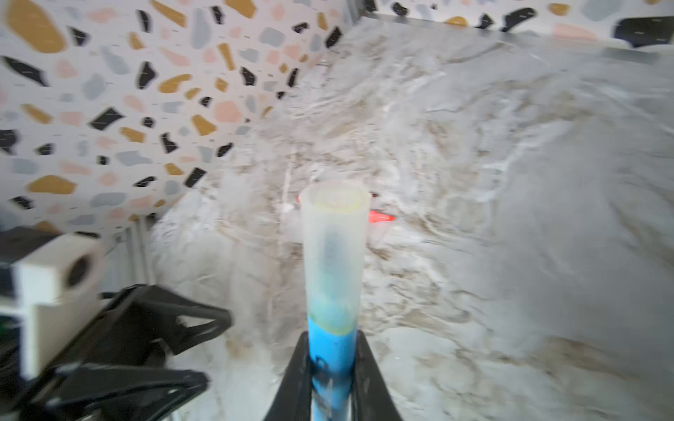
1. Which is nearest the camera out of the blue pen near column 332, row 350 and the point at column 506, row 316?
1: the point at column 506, row 316 2: the blue pen near column 332, row 350
2: the blue pen near column 332, row 350
2. How far is the blue pen near column 332, row 350 away from the point at column 572, row 326?
1: 0.169 m 2: 0.262 m
2: 0.262 m
3. How far back from the lens is the point at column 329, row 332?
1: 0.063 m 2: 0.031 m 3: 0.044 m
1: 0.063 m
